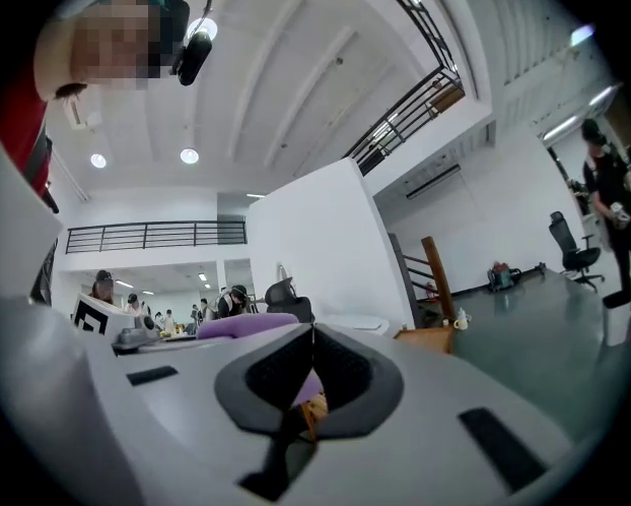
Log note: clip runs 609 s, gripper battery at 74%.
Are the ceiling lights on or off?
They're on.
Which one's nearer, the surface at [368, 217] or the spot located at [247, 325]? Use a full sentence.
Of the surface at [368, 217] and the spot located at [247, 325], nearest the camera position is the spot located at [247, 325].
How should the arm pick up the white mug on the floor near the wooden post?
Grip it gently by the handle or rim and keep it upright in case there's liquid inside.
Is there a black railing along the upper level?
Yes, there is.
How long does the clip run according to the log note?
The clip runs 609 s.
